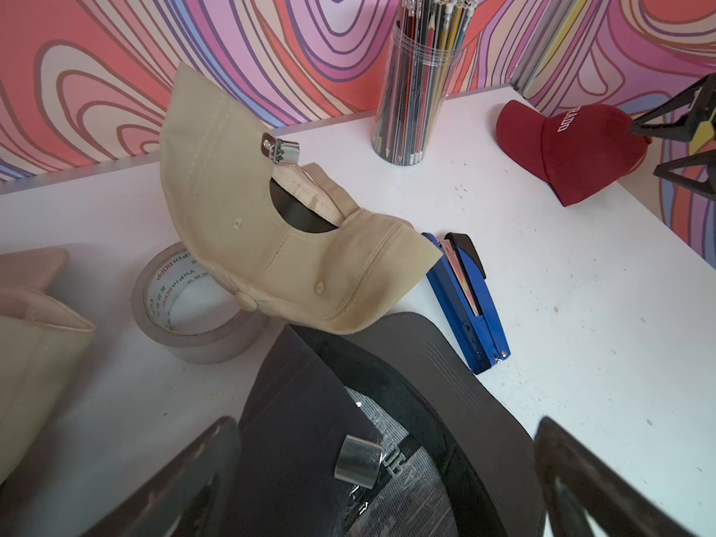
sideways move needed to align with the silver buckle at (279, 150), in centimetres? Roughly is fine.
Left: 9 cm.

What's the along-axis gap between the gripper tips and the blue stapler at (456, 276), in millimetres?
233 mm.

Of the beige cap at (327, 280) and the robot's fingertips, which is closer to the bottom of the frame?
The robot's fingertips.

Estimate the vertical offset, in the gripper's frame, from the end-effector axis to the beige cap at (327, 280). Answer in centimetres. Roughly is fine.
Down: 4 cm.

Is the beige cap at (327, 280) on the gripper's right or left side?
Left.

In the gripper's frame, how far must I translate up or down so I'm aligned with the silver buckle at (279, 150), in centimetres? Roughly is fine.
Up: 5 cm.

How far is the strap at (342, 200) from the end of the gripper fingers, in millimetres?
240 mm.

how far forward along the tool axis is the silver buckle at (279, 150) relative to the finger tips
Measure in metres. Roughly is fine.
0.22 m.

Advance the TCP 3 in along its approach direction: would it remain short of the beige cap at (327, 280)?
Yes.

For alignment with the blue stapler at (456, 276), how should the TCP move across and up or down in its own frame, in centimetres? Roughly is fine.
Right: 8 cm / down: 8 cm.

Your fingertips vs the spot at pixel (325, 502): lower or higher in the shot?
Higher.

